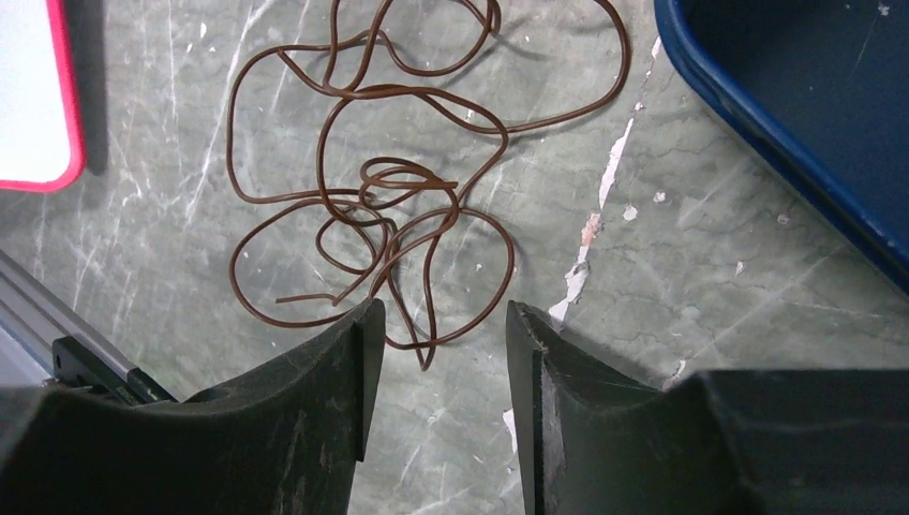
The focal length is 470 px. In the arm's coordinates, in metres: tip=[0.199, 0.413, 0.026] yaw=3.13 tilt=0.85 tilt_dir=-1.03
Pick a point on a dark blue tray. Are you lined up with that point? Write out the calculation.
Dark blue tray: pixel (793, 64)
Spot straight below the gripper: (469, 302)
Offset right in the picture ≈ 0.086 m
Offset up in the picture ≈ 0.068 m
Picture right, in the arm's axes = (cos(yaw), sin(yaw)) = (cos(3.13), sin(3.13)) = (-1.000, 0.012)
Picture up, in the arm's axes = (-sin(yaw), cos(yaw)) = (-0.012, -1.000)
Move = offset right × picture right + offset up × picture up = 0.086 × (-1.000, 0.012) + 0.068 × (-0.012, -1.000) = (-0.087, -0.067) m
New position = tip + move = (0.199, 0.413) + (-0.087, -0.067) = (0.112, 0.346) m
Length of the move = √((-0.087)² + (-0.067)²) = 0.110 m
Lined up (within 0.02 m)? 0.110 ≥ 0.02, so no
